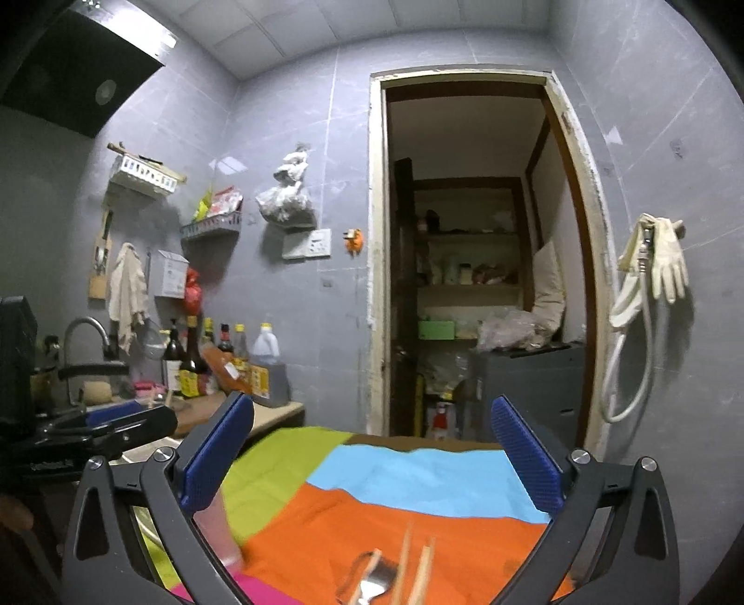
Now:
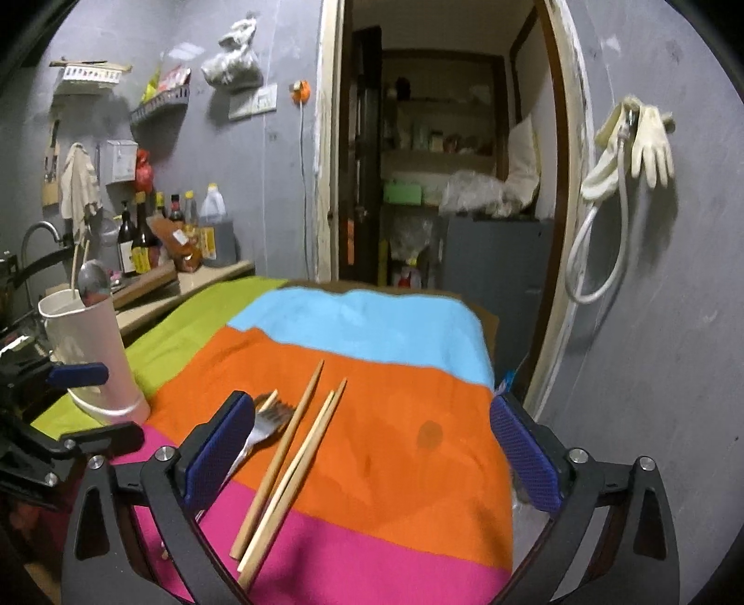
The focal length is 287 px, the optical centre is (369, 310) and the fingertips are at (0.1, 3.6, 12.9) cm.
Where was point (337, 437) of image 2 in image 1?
[440, 583]
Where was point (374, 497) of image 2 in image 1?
out of view
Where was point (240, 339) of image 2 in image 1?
[325, 498]
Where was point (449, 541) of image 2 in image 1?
out of view
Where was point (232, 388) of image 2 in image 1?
[331, 546]
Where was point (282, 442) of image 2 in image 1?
[395, 593]
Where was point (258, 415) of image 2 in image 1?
[368, 573]
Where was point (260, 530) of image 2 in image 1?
out of view
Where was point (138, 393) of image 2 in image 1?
[234, 545]
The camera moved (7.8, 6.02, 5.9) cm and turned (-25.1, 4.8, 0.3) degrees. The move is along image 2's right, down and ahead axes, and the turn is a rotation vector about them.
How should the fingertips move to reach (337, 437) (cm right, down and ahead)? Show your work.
Match in image 1: (440, 583)
Lens distortion: too large to triangulate
Depth ≈ 22.1 cm
Right of the camera ≈ -2.6 cm
Down from the camera ≈ 10.5 cm
Offset = (right, down, depth) - fingertips = (-2.6, 10.5, 22.1) - (0.1, 3.6, 12.9) = (-2.7, 6.9, 9.2) cm
Is that point where the fingertips would close? no
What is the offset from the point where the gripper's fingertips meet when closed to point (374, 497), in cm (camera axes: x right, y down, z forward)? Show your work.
Match in image 1: out of view, so can't triangulate
Depth ≈ 16.7 cm
Right of the camera ≈ 0.3 cm
Down from the camera ≈ 12.9 cm
Offset = (right, down, depth) - fingertips = (0.3, 12.9, 16.7) - (0.1, 3.6, 12.9) = (0.2, 9.3, 3.8) cm
Is that point where the fingertips would close? no
